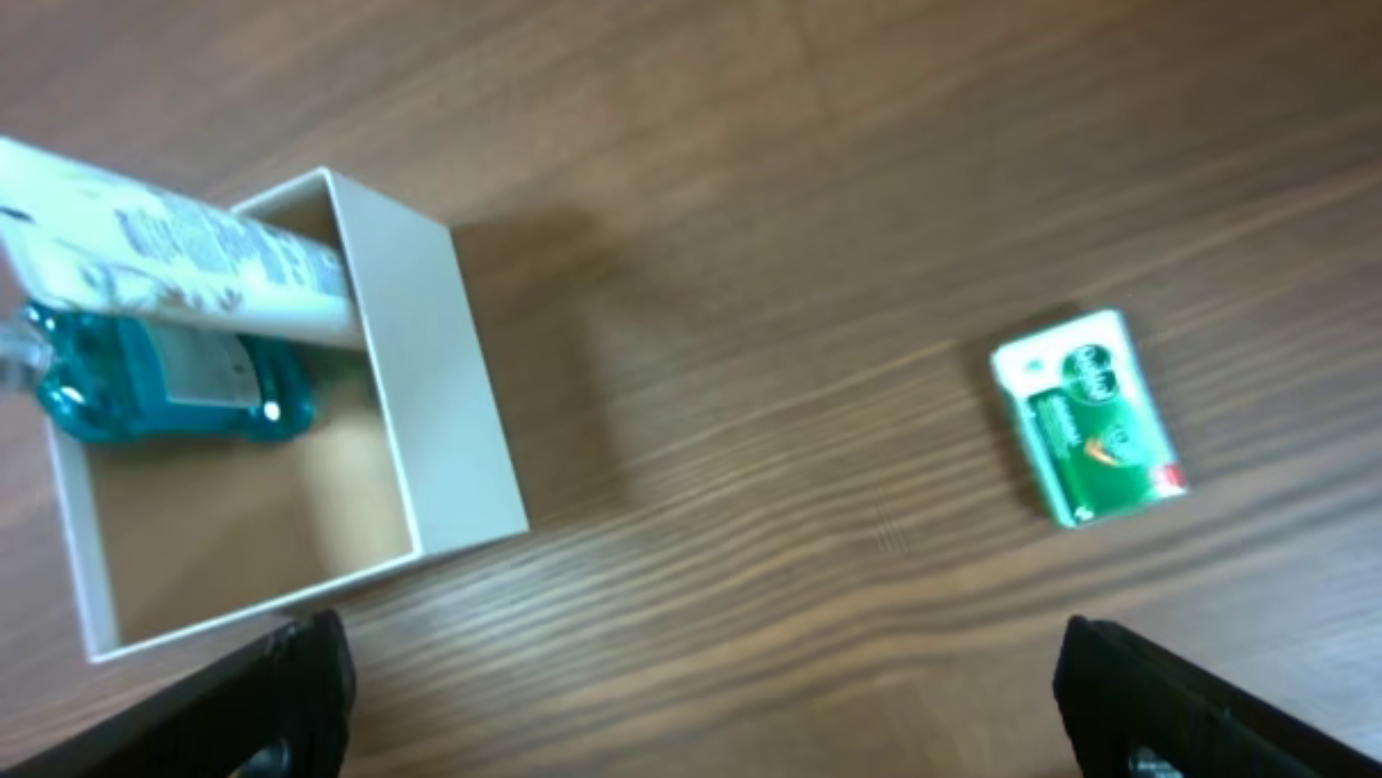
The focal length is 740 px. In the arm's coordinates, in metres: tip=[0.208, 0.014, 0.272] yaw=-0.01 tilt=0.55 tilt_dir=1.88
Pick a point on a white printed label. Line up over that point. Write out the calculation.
White printed label: pixel (206, 363)
Where the gripper would land: (831, 494)
Gap right in the picture ≈ -0.317 m
Gap up in the picture ≈ 0.063 m
Picture right, in the arm's axes = (cos(yaw), sin(yaw)) = (cos(-0.01), sin(-0.01)) = (1.000, -0.010)
Picture up, in the arm's axes = (-sin(yaw), cos(yaw)) = (0.010, 1.000)
Move = gap right * picture right + gap up * picture up = -0.317 * (1.000, -0.010) + 0.063 * (0.010, 1.000) = (-0.316, 0.066) m
Target = tip + move = (0.208, 0.014) + (-0.316, 0.066) = (-0.108, 0.080) m
Length of the move = sqrt((-0.316)^2 + 0.066^2) = 0.323 m
Lined up to begin with (within 0.02 m)? 0.323 >= 0.02, so no
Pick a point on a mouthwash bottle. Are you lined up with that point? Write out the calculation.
Mouthwash bottle: pixel (128, 377)
Where the gripper would land: (831, 494)
Gap right in the picture ≈ -0.313 m
Gap up in the picture ≈ 0.052 m
Picture right, in the arm's axes = (cos(yaw), sin(yaw)) = (cos(-0.01), sin(-0.01)) = (1.000, -0.010)
Picture up, in the arm's axes = (-sin(yaw), cos(yaw)) = (0.010, 1.000)
Move = gap right * picture right + gap up * picture up = -0.313 * (1.000, -0.010) + 0.052 * (0.010, 1.000) = (-0.312, 0.055) m
Target = tip + move = (0.208, 0.014) + (-0.312, 0.055) = (-0.104, 0.069) m
Length of the move = sqrt((-0.312)^2 + 0.055^2) = 0.317 m
Lined up (within 0.02 m)? 0.317 >= 0.02, so no
